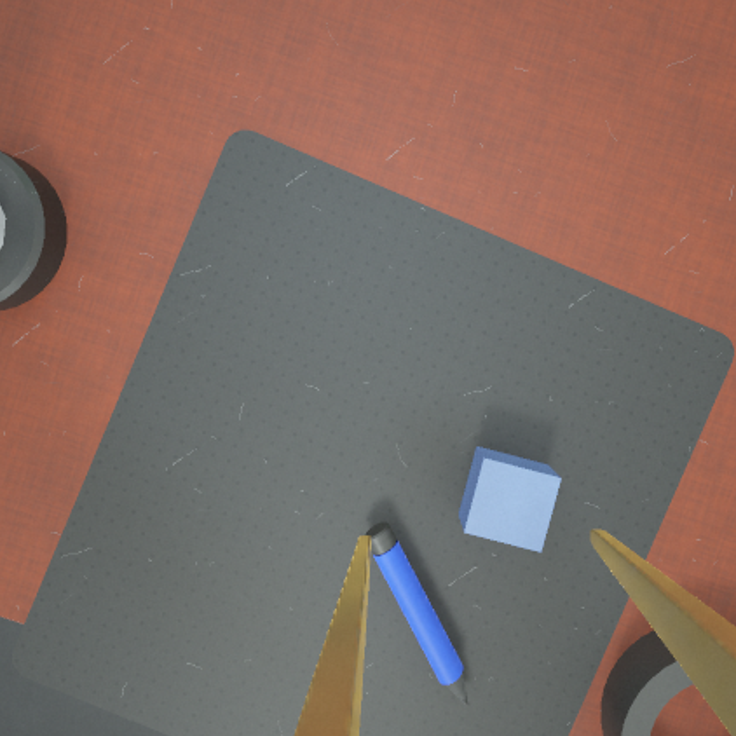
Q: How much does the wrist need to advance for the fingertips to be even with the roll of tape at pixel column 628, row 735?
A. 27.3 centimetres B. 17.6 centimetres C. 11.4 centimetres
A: C.
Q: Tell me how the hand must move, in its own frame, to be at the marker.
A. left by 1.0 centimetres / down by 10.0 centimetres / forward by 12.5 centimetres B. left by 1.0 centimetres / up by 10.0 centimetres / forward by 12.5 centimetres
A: A.
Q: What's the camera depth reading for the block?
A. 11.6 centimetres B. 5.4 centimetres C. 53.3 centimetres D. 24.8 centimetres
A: D.
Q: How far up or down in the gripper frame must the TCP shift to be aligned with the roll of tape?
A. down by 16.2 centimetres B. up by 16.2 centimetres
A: A.
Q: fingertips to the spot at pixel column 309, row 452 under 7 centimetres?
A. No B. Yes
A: A.
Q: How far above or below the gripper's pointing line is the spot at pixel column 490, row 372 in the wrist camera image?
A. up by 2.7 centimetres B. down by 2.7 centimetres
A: A.
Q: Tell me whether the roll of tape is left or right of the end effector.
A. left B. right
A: B.
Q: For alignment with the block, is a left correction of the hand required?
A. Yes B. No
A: B.
